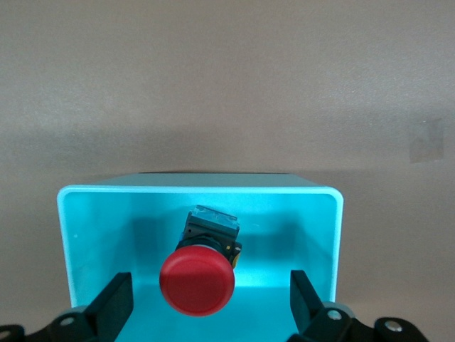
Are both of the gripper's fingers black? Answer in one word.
Yes
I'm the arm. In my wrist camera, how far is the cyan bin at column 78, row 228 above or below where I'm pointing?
Up: 3.4 centimetres
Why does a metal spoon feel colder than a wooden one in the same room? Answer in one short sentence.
Metal conducts heat away from your hand faster than wood does.
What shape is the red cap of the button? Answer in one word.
Round
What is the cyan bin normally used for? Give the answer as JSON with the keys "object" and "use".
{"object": "cyan bin", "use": "holding and storing items"}
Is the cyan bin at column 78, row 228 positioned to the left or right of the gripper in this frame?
Left
